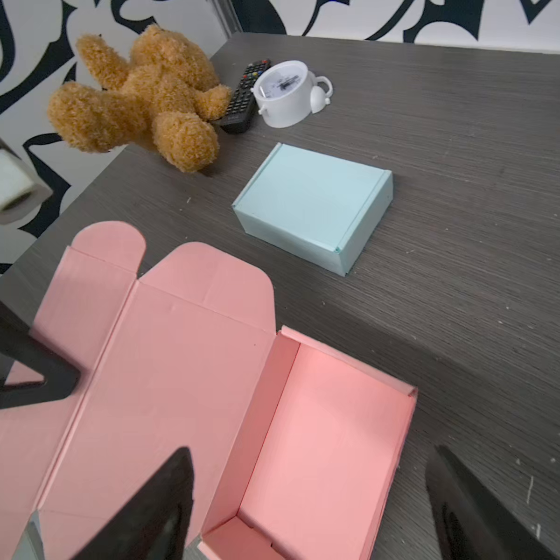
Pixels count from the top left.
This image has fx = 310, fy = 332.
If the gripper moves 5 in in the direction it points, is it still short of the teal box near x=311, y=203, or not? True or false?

true

